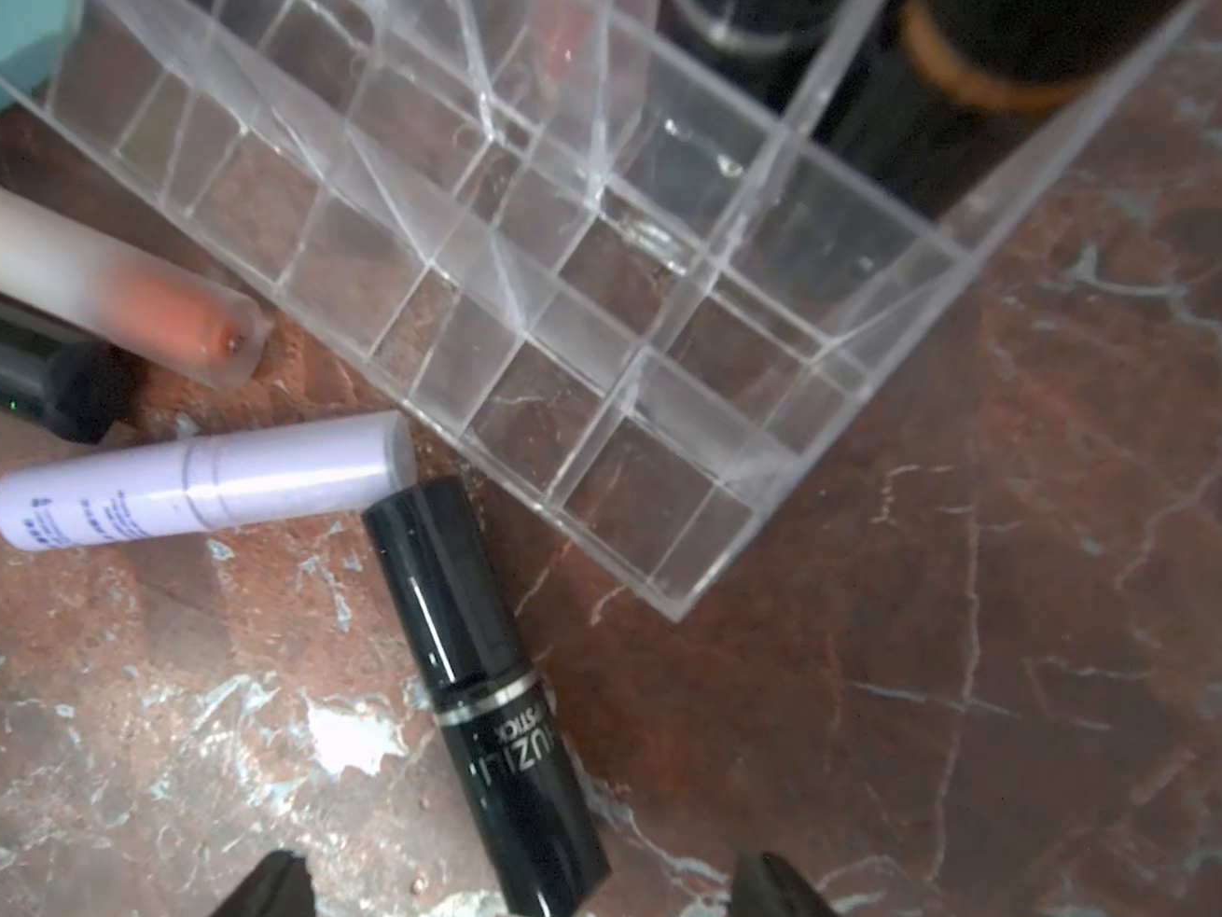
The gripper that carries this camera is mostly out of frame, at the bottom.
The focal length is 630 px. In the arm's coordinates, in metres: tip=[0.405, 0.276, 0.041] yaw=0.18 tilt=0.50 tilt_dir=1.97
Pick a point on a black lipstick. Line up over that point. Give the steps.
Black lipstick: pixel (479, 672)
Going straight down, the gripper lands at: (531, 835)
Offset right in the image ≈ -0.009 m
Offset up in the image ≈ 0.027 m
Image right, in the arm's axes = (cos(yaw), sin(yaw)) = (cos(0.18), sin(0.18)) = (0.984, 0.179)
Image up, in the arm's axes = (-sin(yaw), cos(yaw)) = (-0.179, 0.984)
Move = offset right × image right + offset up × image up = -0.009 × (0.984, 0.179) + 0.027 × (-0.179, 0.984) = (-0.014, 0.025) m
Target = tip + move = (0.405, 0.276) + (-0.014, 0.025) = (0.391, 0.301) m
Distance to move = √((-0.014)² + 0.025²) = 0.029 m
Lined up before the move (within 0.02 m)? 0.029 ≥ 0.02, so no
